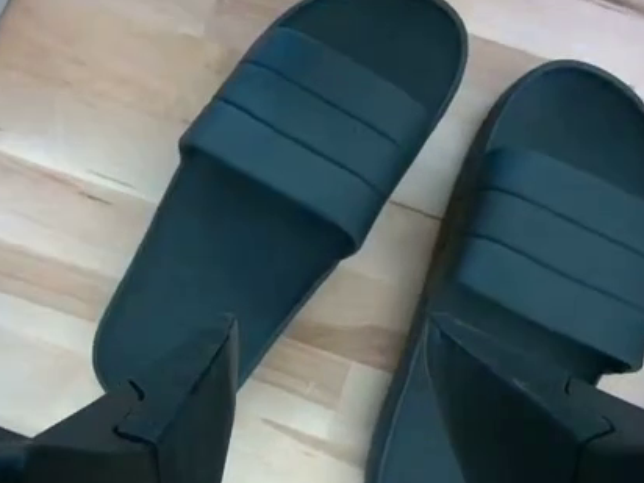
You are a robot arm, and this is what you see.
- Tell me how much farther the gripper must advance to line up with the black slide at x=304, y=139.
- The black slide at x=304, y=139 is 113 mm ahead.
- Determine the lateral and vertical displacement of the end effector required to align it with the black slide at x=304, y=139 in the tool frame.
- It's 8 mm to the left and 25 mm up.
